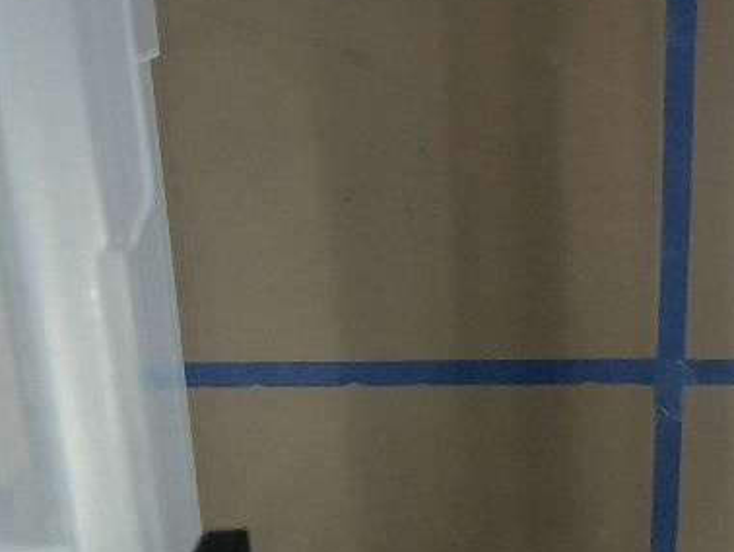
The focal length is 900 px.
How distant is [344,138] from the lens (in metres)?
0.307

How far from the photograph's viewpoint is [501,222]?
310mm

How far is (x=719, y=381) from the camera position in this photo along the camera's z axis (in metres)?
0.319

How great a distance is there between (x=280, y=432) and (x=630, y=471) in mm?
131

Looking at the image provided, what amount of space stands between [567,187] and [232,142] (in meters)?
0.116

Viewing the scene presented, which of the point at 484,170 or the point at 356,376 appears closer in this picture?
the point at 484,170

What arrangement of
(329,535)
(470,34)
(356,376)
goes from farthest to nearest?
1. (329,535)
2. (356,376)
3. (470,34)

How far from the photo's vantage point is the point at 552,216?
0.307 metres

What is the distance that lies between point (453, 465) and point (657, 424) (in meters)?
0.077

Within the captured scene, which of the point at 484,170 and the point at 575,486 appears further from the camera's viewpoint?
the point at 575,486

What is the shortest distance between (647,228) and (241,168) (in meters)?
0.142

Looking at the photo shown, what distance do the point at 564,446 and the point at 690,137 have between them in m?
0.122

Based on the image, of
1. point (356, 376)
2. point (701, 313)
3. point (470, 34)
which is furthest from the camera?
point (356, 376)

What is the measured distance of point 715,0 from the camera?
0.278 m

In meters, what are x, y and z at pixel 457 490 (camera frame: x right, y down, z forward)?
(0.034, 0.081, 0.345)

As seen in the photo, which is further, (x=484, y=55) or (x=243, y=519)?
(x=243, y=519)

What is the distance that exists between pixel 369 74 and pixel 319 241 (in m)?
0.061

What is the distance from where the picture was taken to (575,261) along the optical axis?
311 millimetres

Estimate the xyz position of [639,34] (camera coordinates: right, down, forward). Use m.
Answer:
(0.089, -0.079, 0.284)

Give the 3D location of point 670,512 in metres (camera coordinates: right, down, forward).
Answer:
(0.115, 0.089, 0.337)

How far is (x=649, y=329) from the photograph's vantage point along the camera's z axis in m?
0.316

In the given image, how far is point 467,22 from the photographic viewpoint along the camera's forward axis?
290 millimetres

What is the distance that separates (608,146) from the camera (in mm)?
297
